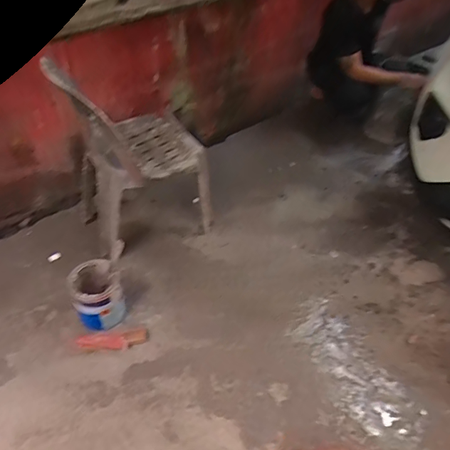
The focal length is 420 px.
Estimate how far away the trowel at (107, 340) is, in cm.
147.4
